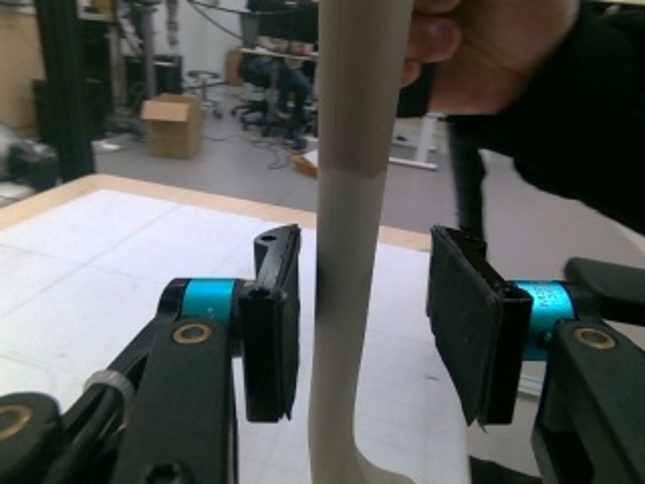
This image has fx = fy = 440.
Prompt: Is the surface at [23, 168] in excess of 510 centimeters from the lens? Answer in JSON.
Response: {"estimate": false}

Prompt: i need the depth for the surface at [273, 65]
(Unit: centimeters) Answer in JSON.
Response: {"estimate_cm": 388.9}

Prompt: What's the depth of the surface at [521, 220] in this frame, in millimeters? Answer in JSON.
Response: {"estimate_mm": 2540}

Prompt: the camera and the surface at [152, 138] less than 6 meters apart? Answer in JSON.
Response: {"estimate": true}

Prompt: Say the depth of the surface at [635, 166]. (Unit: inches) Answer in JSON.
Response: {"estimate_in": 8.3}

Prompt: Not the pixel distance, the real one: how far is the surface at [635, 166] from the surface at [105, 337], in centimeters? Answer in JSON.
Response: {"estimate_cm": 37.1}

